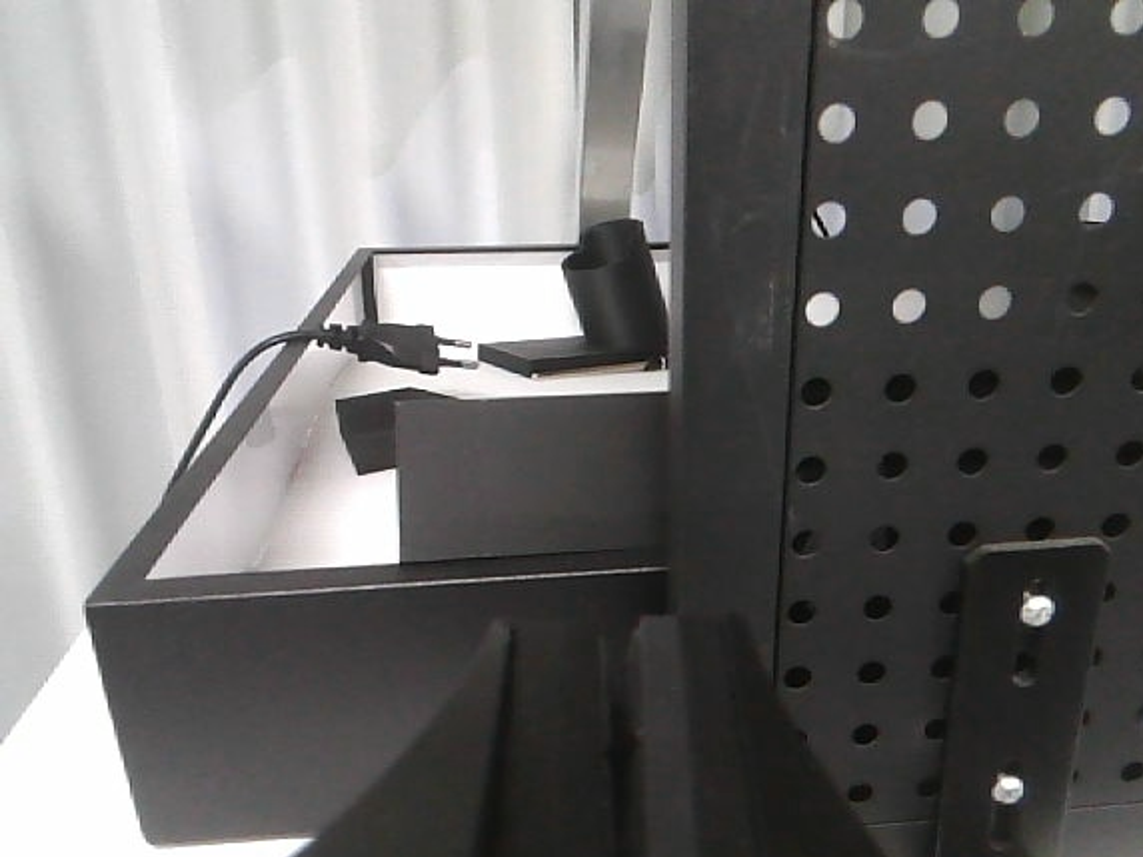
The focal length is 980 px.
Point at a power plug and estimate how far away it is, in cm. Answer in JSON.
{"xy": [398, 346], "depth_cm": 40.8}
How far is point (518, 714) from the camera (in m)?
0.089
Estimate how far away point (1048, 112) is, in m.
0.166
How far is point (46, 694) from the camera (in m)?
0.300
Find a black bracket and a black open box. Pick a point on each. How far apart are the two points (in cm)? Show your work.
Black bracket: pixel (1024, 700), depth ≈ 20.6 cm
Black open box: pixel (378, 580), depth ≈ 22.6 cm
Gap in the image plane ≈ 14.1 cm
Depth gap = 22.6 - 20.6 = 2.0 cm
Straight-line distance = √(gap in the image plane² + depth gap²) = √(14.1² + 2.0²) = 14.2 cm
